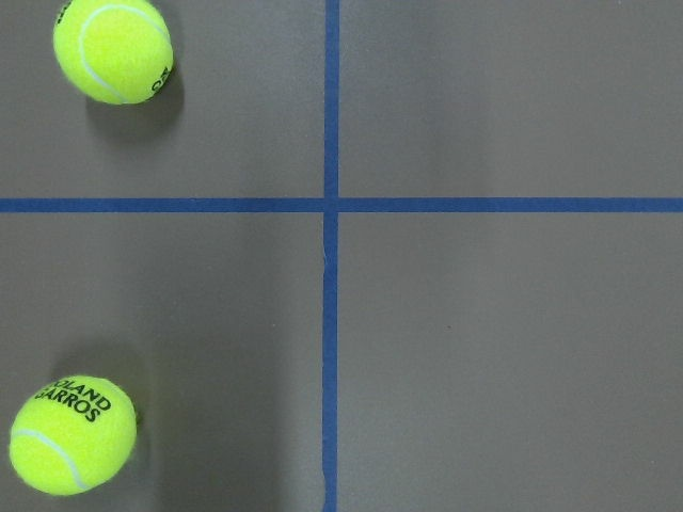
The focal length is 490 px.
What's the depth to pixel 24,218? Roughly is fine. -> About 13 in.
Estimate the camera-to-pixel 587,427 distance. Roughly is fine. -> About 13 in.
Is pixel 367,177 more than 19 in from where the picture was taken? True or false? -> False.
